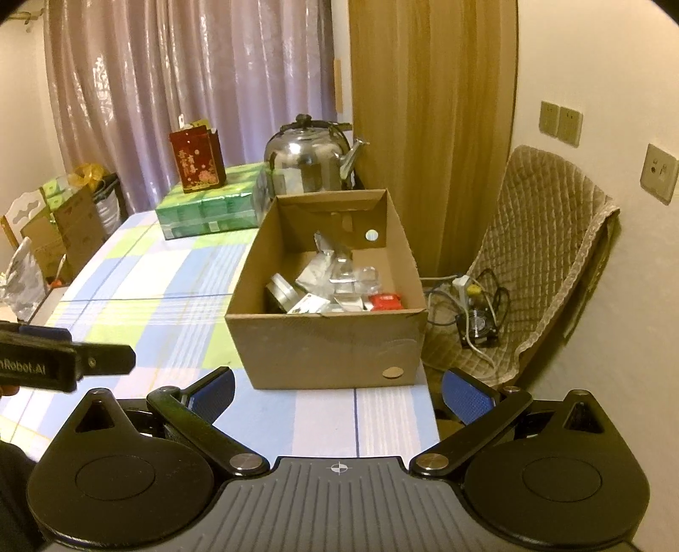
Less than 200 centimetres between the lens and point (301, 77)?
Yes

So how far away from us is point (275, 382) in this picture?
Approximately 37.4 centimetres

Depth-wise, point (508, 266) or point (555, 150): which comes first?
Point (555, 150)

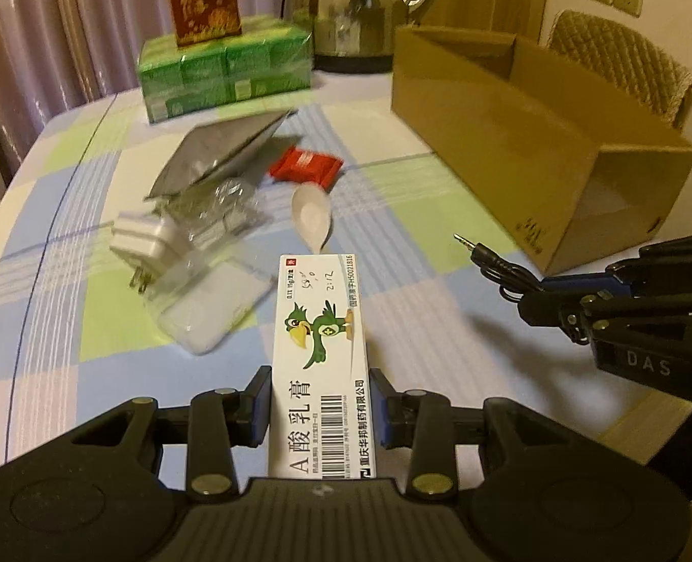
Less than 60 centimetres between the lens and point (55, 100)?
No

So how far away from us is point (285, 522) in this picture?
Approximately 5.2 centimetres

Depth-wise, point (432, 39) or point (137, 453): which comes first?
Point (137, 453)

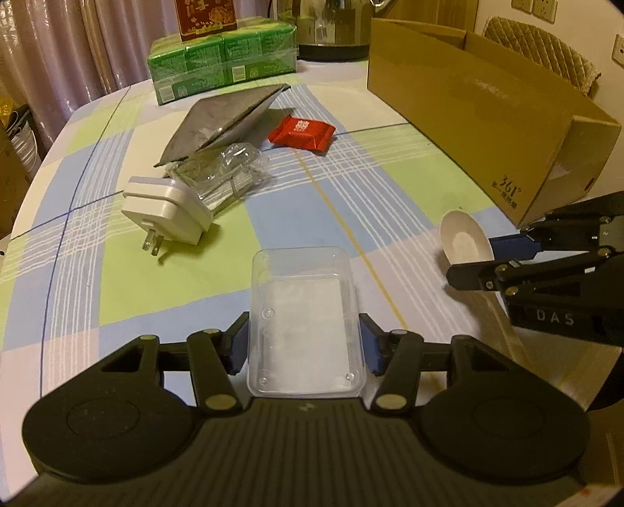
Less than 19 centimetres between the lens and point (278, 188)?
No

So how far away from us is point (355, 226) in this picture?
Approximately 23.3 centimetres

Depth-wise, point (428, 140) or point (492, 272): which comes first?
Point (492, 272)

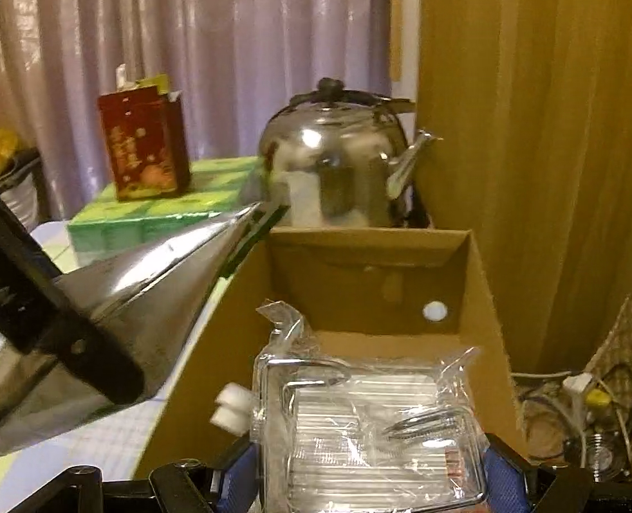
Less than 200 centimetres between the lens and point (326, 127)?
Yes

So how far away from us is point (179, 504) in this picture?
Approximately 7.4 centimetres

Depth-wise, point (309, 431) or point (371, 78): which comes first?
Point (309, 431)

